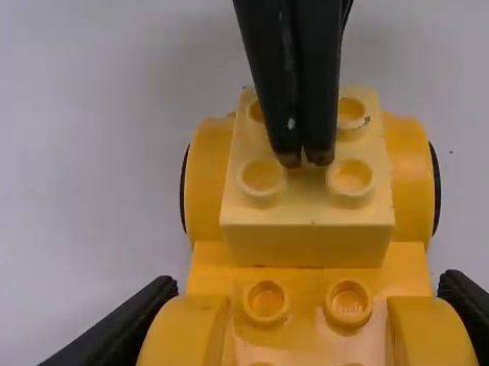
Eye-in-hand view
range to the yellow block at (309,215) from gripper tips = 1.2 inches
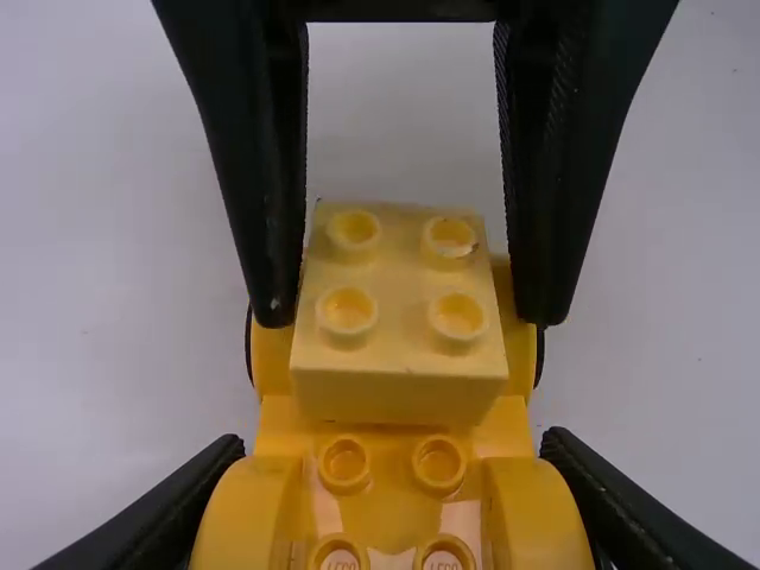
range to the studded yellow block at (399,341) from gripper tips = 1.3 inches
